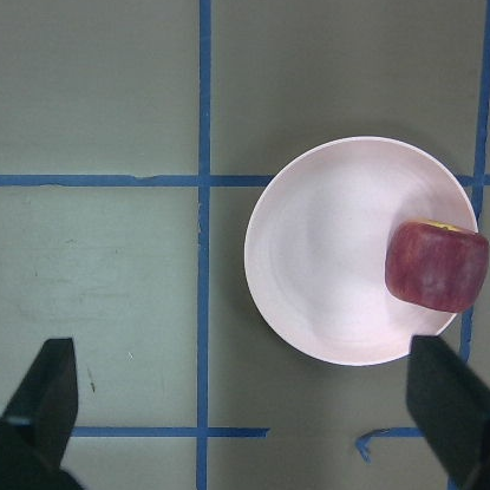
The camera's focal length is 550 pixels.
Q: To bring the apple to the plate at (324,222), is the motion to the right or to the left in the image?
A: Left
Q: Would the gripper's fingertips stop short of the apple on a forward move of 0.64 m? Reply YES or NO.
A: NO
